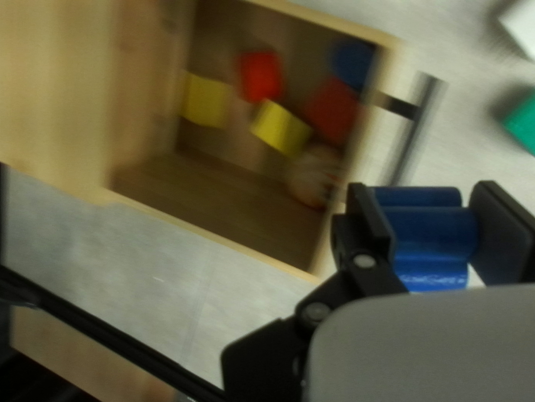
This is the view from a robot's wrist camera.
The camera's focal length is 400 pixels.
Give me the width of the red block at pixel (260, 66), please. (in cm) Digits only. 3.7
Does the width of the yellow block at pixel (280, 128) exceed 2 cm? Yep
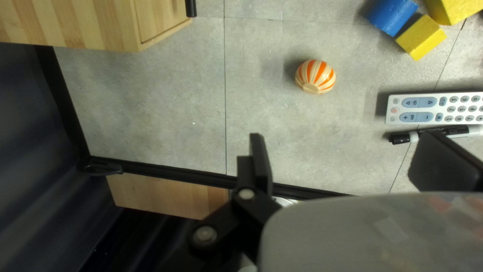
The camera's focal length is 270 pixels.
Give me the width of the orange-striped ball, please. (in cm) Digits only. 5.4
